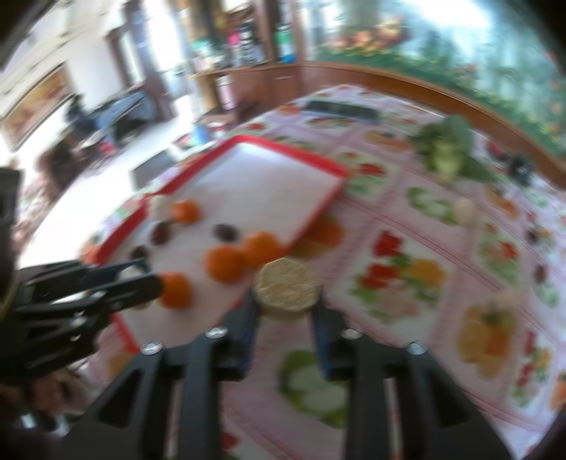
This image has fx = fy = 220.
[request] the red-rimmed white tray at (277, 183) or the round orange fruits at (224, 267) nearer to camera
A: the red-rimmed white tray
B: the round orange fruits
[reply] B: the round orange fruits
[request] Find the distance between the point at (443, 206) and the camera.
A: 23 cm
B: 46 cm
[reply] A: 23 cm
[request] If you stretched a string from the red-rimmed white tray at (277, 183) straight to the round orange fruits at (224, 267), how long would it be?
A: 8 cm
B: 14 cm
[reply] B: 14 cm
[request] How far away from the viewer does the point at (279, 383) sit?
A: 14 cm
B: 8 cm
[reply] A: 14 cm
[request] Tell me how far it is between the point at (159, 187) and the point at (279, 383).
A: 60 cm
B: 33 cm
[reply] B: 33 cm
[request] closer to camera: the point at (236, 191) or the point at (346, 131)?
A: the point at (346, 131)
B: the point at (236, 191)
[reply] B: the point at (236, 191)
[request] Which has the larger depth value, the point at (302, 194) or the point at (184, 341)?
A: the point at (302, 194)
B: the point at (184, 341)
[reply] A: the point at (302, 194)
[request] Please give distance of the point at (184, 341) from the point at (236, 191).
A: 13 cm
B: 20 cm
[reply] B: 20 cm
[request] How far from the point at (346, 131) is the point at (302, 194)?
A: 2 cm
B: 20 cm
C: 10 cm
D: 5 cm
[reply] B: 20 cm
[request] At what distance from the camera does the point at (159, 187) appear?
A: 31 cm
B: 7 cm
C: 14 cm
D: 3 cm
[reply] A: 31 cm
